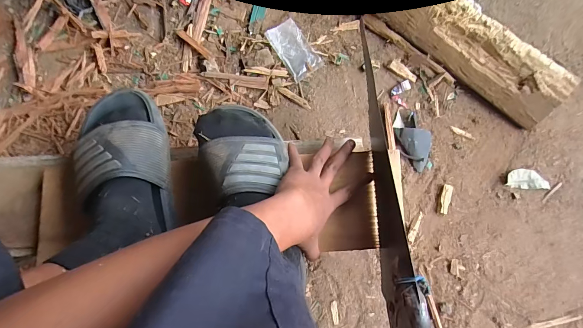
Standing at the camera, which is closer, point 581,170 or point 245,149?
point 245,149

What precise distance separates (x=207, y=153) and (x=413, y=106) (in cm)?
35.7

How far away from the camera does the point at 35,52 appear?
547mm

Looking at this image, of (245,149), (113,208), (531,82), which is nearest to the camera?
(113,208)

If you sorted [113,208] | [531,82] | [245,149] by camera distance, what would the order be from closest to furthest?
[113,208] → [245,149] → [531,82]

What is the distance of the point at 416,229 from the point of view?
51.9 cm

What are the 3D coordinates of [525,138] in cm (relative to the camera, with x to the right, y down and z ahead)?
(38.2, -4.2, 54.4)

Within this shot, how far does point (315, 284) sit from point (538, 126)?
0.44m

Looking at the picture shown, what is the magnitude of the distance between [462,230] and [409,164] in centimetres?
13.0

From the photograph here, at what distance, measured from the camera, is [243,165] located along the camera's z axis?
37.0 centimetres

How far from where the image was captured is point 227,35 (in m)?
0.57

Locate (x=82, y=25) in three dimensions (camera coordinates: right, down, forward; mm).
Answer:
(-348, -231, 554)

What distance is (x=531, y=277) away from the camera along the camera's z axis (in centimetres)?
50.8

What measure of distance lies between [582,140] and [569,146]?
2.2cm

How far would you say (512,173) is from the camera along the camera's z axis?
0.53 metres

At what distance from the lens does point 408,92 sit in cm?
55.9

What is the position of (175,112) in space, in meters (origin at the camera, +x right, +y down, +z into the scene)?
(-0.189, -0.084, 0.542)

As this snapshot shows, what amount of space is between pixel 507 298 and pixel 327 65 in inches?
18.07

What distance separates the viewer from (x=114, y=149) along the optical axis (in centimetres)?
37.1

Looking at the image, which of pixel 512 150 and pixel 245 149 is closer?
pixel 245 149

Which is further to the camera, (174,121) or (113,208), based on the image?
(174,121)

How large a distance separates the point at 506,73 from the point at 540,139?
0.412ft

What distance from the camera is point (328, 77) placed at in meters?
0.56
